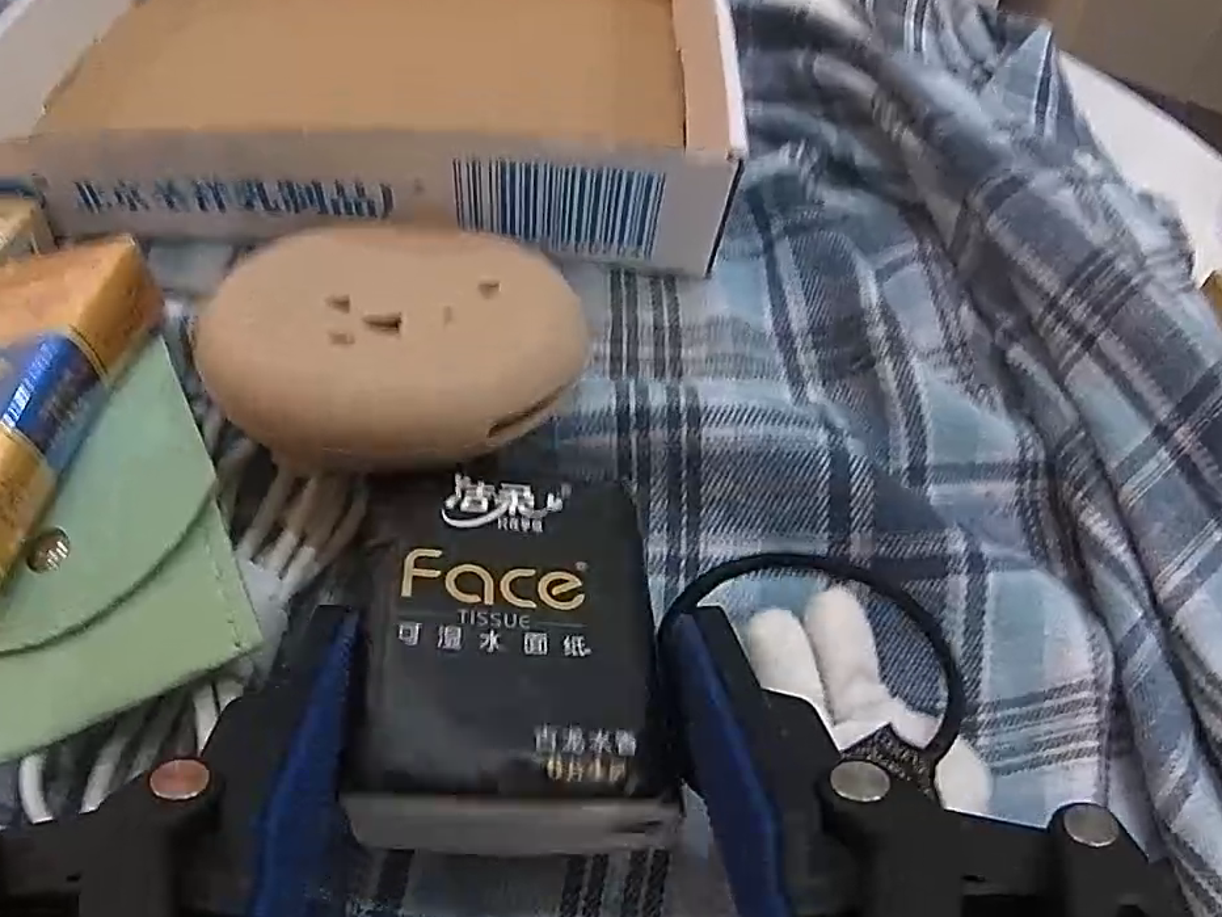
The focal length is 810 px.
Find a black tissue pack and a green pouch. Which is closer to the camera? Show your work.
Black tissue pack: at (515, 724), depth ≈ 10.0 cm
Green pouch: at (122, 600), depth ≈ 12.2 cm
Comparison: 10.0 < 12.2
Answer: black tissue pack
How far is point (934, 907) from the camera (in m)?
0.05
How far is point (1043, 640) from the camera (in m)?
0.13
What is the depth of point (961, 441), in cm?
16.3
